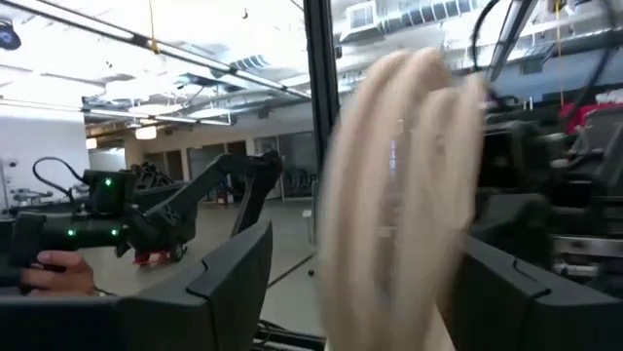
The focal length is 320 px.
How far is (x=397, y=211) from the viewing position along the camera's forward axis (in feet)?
0.247

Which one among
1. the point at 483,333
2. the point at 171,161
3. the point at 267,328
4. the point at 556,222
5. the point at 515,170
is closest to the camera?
the point at 483,333

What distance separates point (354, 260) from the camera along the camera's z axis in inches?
2.99

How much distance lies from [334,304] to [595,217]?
0.587 feet

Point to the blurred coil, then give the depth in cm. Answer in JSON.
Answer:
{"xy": [399, 185], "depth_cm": 7.6}

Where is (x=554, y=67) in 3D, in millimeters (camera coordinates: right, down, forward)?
(3035, -1368, 3903)

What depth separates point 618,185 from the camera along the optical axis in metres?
0.178

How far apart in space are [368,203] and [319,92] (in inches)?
17.43

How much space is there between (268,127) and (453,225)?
204.57 inches

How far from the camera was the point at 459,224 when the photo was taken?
0.075m

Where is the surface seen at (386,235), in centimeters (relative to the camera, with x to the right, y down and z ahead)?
(1.8, 1.4, 7.5)

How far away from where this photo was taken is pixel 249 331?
0.264 ft

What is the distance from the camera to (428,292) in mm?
75

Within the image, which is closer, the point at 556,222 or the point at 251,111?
the point at 556,222

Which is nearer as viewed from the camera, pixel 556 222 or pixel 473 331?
pixel 473 331

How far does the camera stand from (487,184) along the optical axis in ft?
0.748

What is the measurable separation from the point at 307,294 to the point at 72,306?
289.5 centimetres

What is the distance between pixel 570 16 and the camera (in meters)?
3.477
